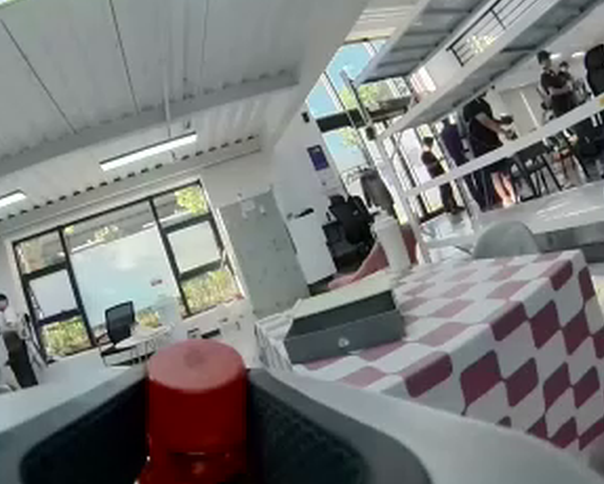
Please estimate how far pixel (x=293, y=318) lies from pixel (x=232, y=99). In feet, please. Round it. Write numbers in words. ten feet
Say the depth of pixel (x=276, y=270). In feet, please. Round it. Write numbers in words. sixteen feet
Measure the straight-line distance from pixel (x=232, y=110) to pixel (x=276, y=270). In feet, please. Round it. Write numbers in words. eight feet
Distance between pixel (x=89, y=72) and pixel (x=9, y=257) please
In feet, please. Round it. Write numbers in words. eleven feet
